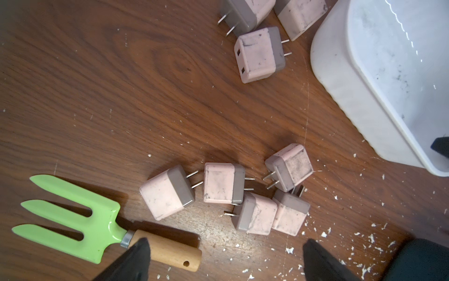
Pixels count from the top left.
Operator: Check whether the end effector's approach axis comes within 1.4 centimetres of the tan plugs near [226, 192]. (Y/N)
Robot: N.
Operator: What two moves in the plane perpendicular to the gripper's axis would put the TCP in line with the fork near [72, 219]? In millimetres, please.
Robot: The alignment correction needed for the fork near [72, 219] in gripper coordinates is 157 millimetres left and 45 millimetres down.
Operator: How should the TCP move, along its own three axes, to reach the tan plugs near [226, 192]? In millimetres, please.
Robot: The gripper should go 2 millimetres right, 32 millimetres down and 75 millimetres forward.
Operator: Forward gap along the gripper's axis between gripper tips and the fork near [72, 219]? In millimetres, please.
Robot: The fork near [72, 219] is 52 millimetres ahead.
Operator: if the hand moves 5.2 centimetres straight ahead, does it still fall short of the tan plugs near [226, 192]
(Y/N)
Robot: Y.
